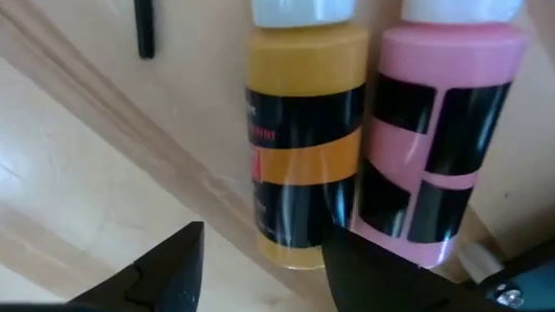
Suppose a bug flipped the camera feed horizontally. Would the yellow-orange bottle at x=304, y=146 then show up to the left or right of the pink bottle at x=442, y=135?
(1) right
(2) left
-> 1
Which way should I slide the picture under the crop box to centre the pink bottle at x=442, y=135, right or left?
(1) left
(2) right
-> 1
